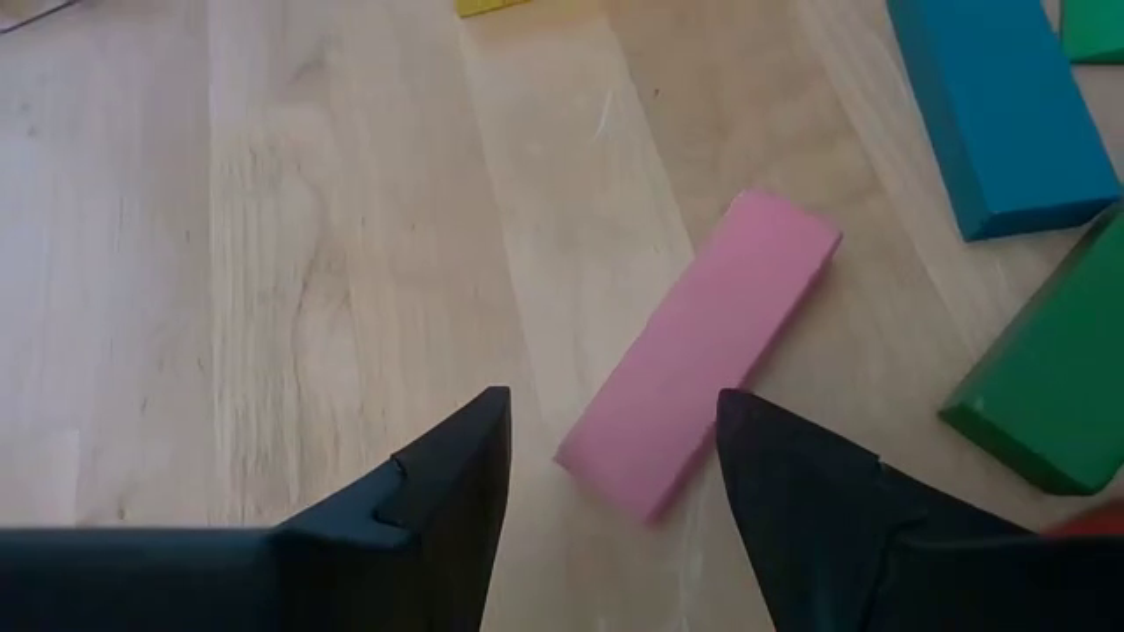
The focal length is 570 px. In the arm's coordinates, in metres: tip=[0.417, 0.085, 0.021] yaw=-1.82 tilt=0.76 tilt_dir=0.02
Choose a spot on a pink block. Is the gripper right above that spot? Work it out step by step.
Pink block: at (703, 348)
Where the gripper would land: (627, 430)
Gap right in the picture ≈ 0.017 m
Gap up in the picture ≈ 0.016 m
Picture right, in the arm's axes = (cos(yaw), sin(yaw)) = (cos(-1.82), sin(-1.82)) = (-0.247, -0.969)
Picture up, in the arm's axes = (-sin(yaw), cos(yaw)) = (0.969, -0.247)
Move = gap right × picture right + gap up × picture up = 0.017 × (-0.247, -0.969) + 0.016 × (0.969, -0.247) = (0.011, -0.020) m
Goal = tip + move = (0.417, 0.085) + (0.011, -0.020) = (0.428, 0.065) m
Distance to move = √(0.011² + (-0.020)²) = 0.023 m
Lined up (within 0.02 m)? 0.023 ≥ 0.02, so no
